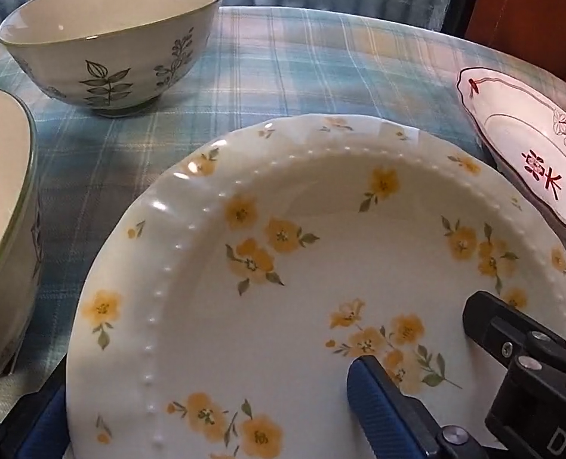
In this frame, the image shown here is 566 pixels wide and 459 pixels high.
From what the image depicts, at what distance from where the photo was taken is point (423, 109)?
0.904 ft

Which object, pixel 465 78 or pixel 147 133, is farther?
pixel 465 78

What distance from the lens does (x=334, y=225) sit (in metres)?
0.15

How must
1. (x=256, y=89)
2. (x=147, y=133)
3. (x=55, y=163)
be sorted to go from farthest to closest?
1. (x=256, y=89)
2. (x=147, y=133)
3. (x=55, y=163)

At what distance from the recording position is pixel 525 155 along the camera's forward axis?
0.849 feet

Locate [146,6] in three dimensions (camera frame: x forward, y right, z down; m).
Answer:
(0.220, -0.091, -0.166)

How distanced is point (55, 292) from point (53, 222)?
4.3cm

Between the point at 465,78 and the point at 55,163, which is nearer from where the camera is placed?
the point at 55,163

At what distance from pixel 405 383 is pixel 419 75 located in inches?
11.32

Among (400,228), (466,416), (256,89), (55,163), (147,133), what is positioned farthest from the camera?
(256,89)

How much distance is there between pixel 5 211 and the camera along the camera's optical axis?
128mm

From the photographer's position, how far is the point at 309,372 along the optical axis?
0.12 meters

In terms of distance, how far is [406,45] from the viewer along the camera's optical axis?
33.2cm

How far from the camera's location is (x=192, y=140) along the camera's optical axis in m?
0.21

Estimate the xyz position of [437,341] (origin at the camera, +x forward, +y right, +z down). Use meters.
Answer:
(0.131, 0.062, 0.042)

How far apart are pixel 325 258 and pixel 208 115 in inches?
5.35

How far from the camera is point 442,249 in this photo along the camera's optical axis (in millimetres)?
148

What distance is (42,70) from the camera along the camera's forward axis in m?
0.16

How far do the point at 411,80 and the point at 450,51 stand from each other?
0.10 metres

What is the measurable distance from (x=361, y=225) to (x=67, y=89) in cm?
17.2

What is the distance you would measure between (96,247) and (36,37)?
15.9 centimetres

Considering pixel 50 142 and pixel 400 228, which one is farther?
pixel 50 142

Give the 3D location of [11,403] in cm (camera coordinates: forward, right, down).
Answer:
(10.7, -10.8, 7.1)
